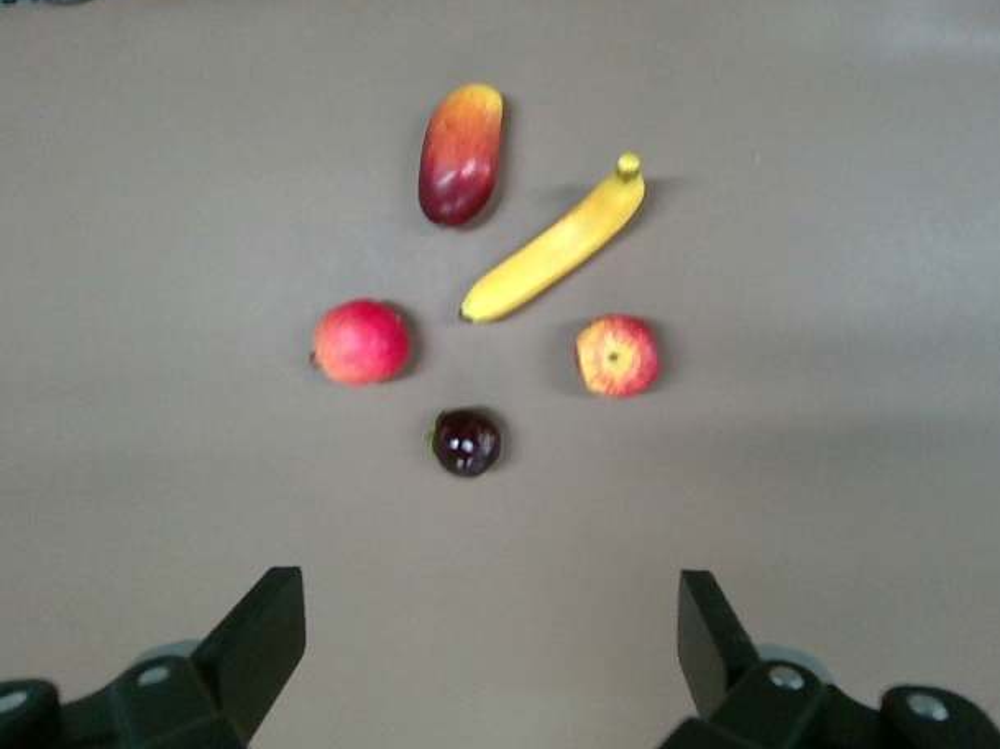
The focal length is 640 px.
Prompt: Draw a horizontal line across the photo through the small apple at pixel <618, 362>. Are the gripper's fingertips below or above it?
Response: In the photo, the gripper's fingertips are below the small apple at pixel <618, 362>.

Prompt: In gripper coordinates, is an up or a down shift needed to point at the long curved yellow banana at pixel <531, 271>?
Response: Move the gripper up.

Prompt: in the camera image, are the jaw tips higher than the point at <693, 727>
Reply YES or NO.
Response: YES.

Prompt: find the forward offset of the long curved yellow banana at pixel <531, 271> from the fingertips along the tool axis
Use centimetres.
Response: Roughly 38.0 centimetres ahead of the tips.

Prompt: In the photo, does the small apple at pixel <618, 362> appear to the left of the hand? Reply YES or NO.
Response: NO

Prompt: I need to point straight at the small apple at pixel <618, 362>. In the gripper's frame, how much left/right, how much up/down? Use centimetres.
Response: Move 8.0 centimetres right and 3.2 centimetres up.

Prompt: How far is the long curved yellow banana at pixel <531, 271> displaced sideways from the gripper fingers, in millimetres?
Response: Looks like 10 millimetres right.

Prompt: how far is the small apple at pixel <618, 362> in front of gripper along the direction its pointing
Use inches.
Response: About 13.8 inches, forward only.

